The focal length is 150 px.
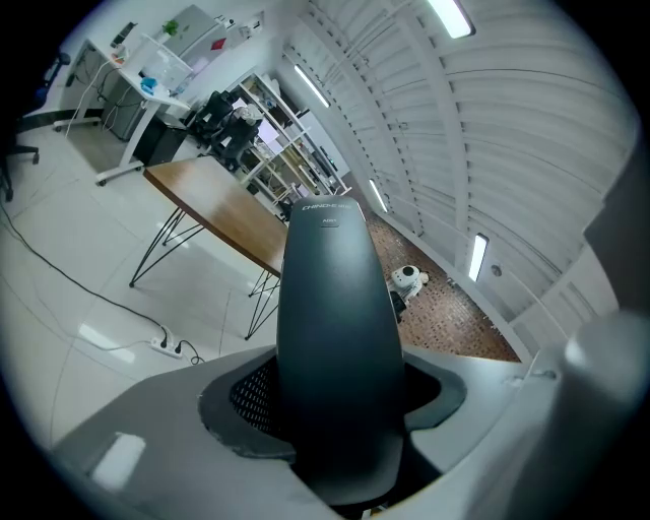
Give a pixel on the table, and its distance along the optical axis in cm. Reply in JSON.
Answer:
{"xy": [218, 207], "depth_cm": 48.1}

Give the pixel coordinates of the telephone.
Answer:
(335, 305)

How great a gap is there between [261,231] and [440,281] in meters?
3.44

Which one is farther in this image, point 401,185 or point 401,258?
point 401,258

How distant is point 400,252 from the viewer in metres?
3.65

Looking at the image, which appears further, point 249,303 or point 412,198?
point 412,198

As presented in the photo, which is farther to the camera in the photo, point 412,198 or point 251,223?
point 412,198

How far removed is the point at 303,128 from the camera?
2628 millimetres

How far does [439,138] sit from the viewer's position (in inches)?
51.33

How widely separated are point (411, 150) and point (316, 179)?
2.31 metres

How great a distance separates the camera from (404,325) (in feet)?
9.07

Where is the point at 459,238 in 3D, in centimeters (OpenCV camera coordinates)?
(223.5, -39.5, 212.1)

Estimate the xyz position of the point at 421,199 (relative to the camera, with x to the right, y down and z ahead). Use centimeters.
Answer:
(186.8, -123.4, 265.2)

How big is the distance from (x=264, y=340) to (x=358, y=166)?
4.33 m

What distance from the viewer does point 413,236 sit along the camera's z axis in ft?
11.85

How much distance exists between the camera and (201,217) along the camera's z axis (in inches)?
14.98

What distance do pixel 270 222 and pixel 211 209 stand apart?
395mm

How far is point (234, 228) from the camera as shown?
49.5 cm

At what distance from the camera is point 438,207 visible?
2344 mm
